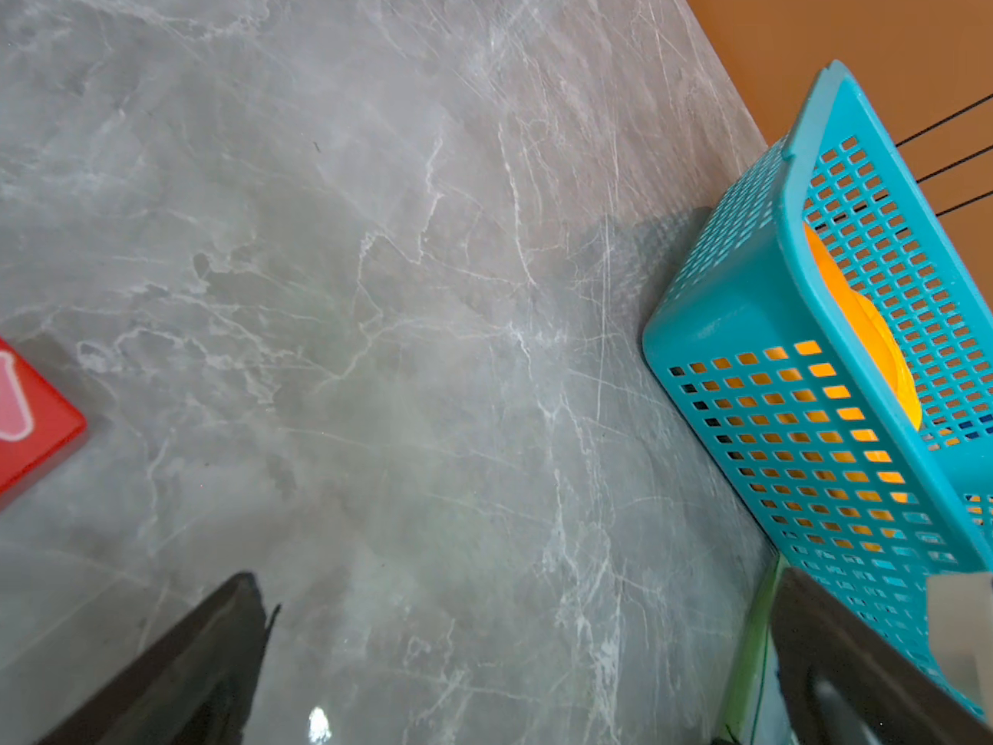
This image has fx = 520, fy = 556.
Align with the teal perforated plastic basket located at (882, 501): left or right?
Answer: Right.
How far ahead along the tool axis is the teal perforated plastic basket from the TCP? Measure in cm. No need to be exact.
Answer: 10 centimeters.
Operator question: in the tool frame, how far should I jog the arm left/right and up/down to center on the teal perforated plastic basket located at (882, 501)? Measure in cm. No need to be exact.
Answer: Right by 15 centimeters, then down by 8 centimeters.
